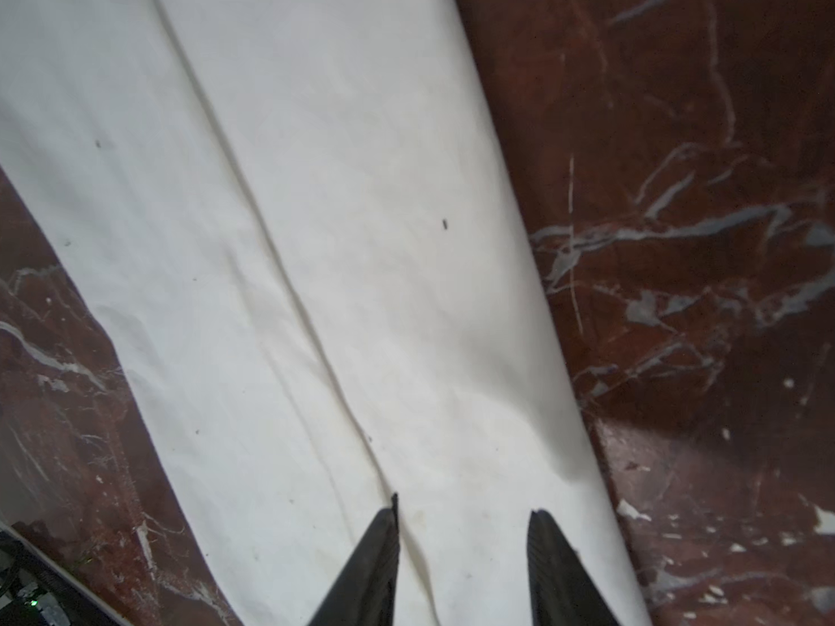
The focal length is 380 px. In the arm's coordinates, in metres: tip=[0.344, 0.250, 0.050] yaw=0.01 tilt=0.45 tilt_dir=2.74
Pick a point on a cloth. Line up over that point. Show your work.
Cloth: pixel (281, 202)
Spot straight below the gripper: (495, 446)
Error right in the picture ≈ -0.067 m
Error up in the picture ≈ 0.071 m
Picture right, in the arm's axes = (cos(yaw), sin(yaw)) = (cos(0.01), sin(0.01)) = (1.000, 0.010)
Picture up, in the arm's axes = (-sin(yaw), cos(yaw)) = (-0.010, 1.000)
Move = error right × picture right + error up × picture up = -0.067 × (1.000, 0.010) + 0.071 × (-0.010, 1.000) = (-0.068, 0.070) m
New position = tip + move = (0.344, 0.250) + (-0.068, 0.070) = (0.276, 0.320) m
Distance to move = √((-0.068)² + 0.070²) = 0.098 m
Lined up to begin with (within 0.02 m)? 0.098 ≥ 0.02, so no
